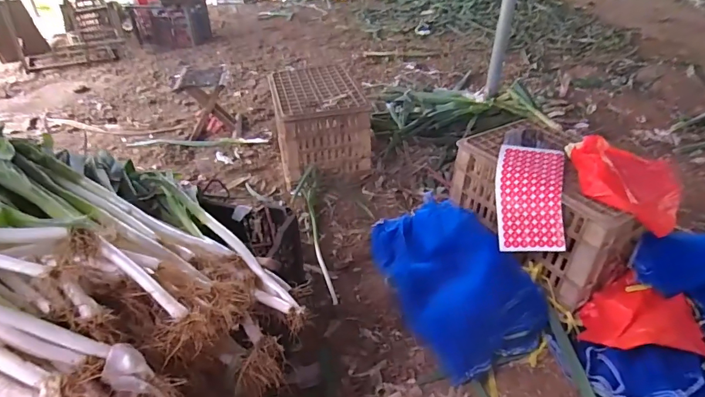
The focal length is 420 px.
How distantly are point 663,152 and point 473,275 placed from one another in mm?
1398

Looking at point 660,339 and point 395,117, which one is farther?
point 395,117

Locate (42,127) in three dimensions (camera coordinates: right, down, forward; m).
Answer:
(-1.481, -0.340, 2.046)

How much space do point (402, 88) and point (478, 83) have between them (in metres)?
0.49

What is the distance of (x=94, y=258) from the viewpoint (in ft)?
2.18

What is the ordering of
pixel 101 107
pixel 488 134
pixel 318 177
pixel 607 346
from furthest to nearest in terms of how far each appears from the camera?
1. pixel 101 107
2. pixel 318 177
3. pixel 488 134
4. pixel 607 346

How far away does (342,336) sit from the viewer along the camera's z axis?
1.08 meters

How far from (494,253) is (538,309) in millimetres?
165

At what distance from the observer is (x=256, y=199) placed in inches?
60.07

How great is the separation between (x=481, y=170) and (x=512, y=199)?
156 millimetres

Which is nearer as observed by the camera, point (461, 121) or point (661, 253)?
point (661, 253)

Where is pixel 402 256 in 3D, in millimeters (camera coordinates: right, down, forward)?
(141, 165, 1190)

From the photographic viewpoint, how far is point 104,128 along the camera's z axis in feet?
6.65

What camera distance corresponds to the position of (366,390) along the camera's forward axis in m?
0.95

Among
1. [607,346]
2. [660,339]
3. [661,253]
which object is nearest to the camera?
[660,339]

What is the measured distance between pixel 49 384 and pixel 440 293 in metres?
0.82

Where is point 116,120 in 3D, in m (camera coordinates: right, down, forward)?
(-1.169, -0.388, 2.116)

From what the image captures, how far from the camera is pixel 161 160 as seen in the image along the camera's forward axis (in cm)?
176.6

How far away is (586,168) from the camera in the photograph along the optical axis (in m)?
1.05

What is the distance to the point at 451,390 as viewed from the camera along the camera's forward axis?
941mm

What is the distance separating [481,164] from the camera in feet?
3.96

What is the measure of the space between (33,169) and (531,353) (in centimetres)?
113.6
